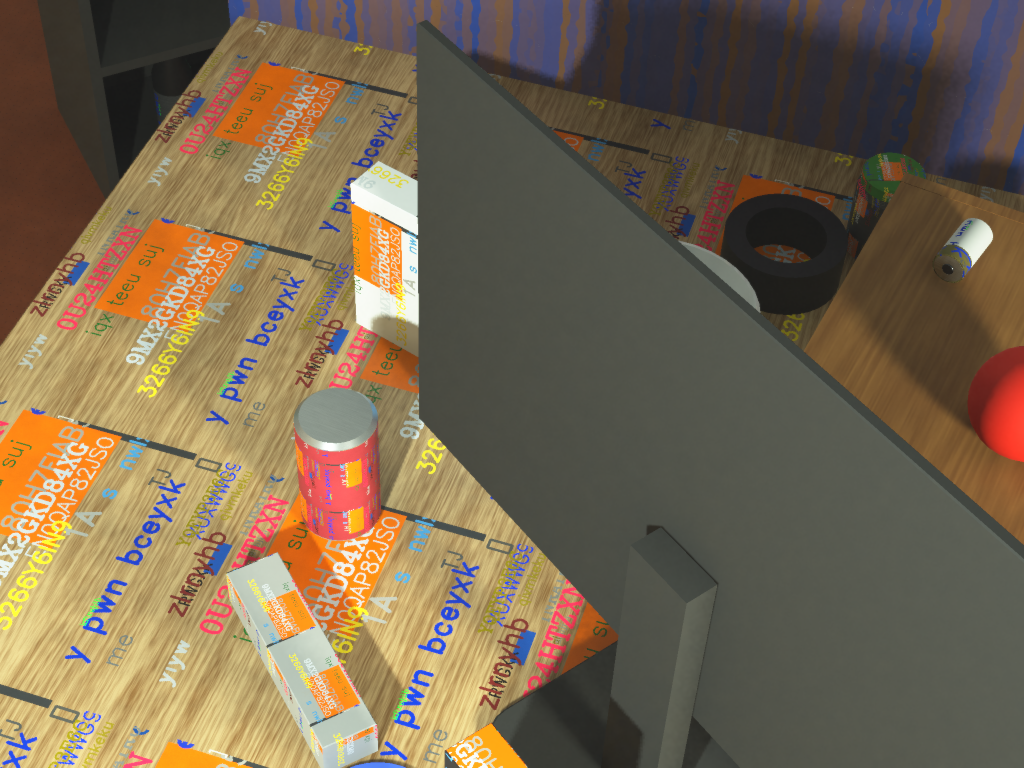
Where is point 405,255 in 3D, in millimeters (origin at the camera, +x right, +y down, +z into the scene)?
(-91, -110, 1549)

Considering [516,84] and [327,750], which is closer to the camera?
[327,750]

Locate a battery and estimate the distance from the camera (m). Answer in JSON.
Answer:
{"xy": [962, 250], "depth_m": 1.347}

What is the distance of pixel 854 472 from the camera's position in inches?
37.45

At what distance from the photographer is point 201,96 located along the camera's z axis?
6.141 ft

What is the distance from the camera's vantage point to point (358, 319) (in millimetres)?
1652

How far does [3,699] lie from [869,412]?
759mm

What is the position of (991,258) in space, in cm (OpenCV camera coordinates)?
(36.5, -9.5, 138.0)

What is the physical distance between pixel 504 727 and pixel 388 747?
8.8 centimetres

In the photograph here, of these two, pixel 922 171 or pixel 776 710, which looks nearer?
pixel 776 710

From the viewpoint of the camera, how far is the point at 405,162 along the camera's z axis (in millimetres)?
1812

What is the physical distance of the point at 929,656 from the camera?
3.174 feet

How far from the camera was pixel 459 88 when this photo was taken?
44.40 inches

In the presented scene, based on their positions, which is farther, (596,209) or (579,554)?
(579,554)

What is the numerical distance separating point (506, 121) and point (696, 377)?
0.197 meters

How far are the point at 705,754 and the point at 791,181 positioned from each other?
0.677 metres

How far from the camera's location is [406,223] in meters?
1.520

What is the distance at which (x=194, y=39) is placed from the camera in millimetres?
2571
